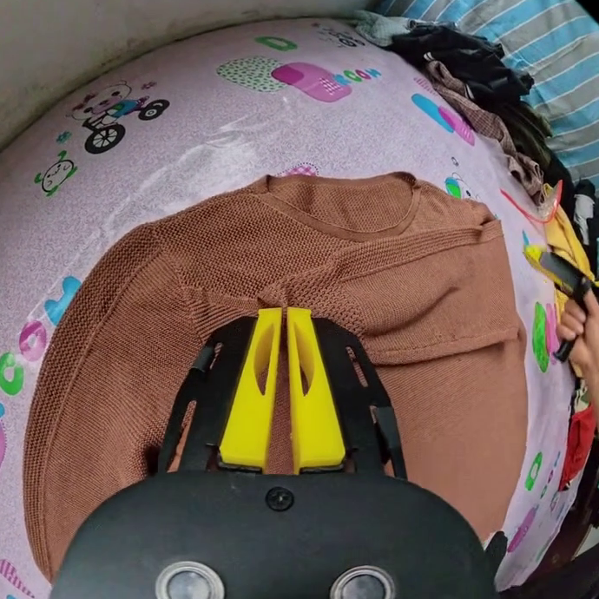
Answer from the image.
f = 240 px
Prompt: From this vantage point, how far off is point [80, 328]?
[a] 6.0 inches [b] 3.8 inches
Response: [a] 6.0 inches

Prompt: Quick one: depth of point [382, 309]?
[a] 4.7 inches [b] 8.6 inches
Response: [b] 8.6 inches

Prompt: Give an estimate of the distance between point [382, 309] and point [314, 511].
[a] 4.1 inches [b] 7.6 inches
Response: [b] 7.6 inches

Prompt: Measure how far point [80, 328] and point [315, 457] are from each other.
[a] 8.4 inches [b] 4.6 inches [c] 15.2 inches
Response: [a] 8.4 inches

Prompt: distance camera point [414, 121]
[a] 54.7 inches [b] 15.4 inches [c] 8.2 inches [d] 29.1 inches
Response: [b] 15.4 inches

